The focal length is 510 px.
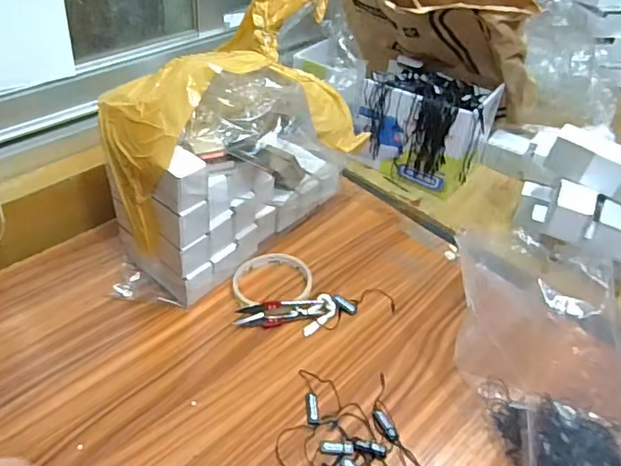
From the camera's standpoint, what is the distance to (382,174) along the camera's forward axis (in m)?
0.753

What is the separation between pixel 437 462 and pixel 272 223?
0.300 meters

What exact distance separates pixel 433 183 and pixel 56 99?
571 mm

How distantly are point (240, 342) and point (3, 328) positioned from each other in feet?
0.817

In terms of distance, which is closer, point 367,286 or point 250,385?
point 250,385

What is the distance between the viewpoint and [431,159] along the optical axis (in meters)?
0.700

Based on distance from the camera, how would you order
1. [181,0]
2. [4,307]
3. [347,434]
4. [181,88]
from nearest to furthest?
1. [181,88]
2. [347,434]
3. [4,307]
4. [181,0]

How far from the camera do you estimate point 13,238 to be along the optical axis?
59.1cm

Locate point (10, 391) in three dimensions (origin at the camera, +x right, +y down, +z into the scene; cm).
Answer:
(-28.0, 14.5, 47.5)

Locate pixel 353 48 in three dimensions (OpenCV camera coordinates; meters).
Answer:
(0.051, -0.226, 0.605)

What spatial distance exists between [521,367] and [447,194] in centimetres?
26.6

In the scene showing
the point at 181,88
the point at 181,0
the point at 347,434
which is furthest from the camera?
the point at 181,0

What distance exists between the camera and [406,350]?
555mm

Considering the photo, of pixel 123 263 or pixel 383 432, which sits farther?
pixel 123 263

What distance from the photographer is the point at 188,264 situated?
527 millimetres

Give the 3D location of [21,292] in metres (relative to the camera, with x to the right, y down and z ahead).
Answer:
(-0.328, 0.067, 0.562)

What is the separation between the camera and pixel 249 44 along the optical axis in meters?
0.541

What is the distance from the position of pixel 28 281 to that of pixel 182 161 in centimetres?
26.4

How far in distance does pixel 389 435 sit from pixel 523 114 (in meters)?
0.520

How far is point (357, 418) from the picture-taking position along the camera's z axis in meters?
0.498

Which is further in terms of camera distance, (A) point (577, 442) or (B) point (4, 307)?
(B) point (4, 307)

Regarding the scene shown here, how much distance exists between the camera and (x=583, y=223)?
1.941ft

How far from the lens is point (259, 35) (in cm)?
52.3
